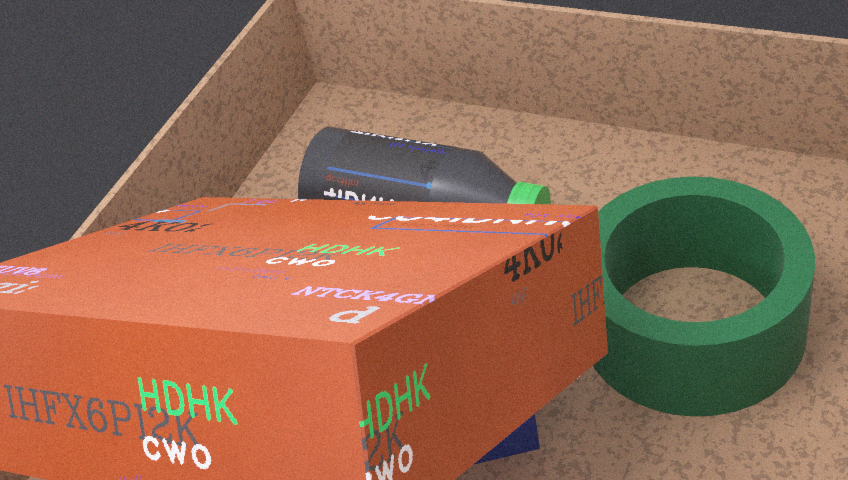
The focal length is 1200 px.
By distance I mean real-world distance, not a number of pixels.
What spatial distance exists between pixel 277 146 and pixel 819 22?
1.065 feet

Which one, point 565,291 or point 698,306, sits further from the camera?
point 698,306

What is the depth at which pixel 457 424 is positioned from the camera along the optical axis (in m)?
0.360

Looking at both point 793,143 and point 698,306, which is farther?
point 793,143

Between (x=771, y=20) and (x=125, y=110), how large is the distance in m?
0.396

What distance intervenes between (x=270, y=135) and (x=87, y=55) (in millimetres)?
181

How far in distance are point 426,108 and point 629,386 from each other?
23.9 centimetres

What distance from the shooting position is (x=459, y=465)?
1.186ft

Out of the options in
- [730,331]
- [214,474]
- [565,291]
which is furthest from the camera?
[730,331]

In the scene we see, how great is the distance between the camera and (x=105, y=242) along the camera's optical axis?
1.536ft

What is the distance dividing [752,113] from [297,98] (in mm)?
263

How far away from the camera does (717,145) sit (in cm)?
63.7

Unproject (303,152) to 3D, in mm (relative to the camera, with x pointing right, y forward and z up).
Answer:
(-69, 685, 50)

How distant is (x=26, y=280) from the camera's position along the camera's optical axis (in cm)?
41.8

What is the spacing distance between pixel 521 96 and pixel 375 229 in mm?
253

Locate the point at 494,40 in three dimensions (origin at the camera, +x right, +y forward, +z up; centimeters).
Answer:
(3.8, 65.2, 10.8)

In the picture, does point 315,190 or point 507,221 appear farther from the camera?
point 315,190

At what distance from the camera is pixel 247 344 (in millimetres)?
331

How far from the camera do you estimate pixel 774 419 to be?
51.1 cm

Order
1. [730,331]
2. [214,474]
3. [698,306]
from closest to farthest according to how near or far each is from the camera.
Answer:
[214,474], [730,331], [698,306]

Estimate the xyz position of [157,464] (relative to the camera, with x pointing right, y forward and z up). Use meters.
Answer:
(-0.080, 0.363, -0.068)

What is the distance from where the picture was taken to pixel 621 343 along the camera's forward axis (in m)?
0.506

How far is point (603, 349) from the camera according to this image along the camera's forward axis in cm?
45.2
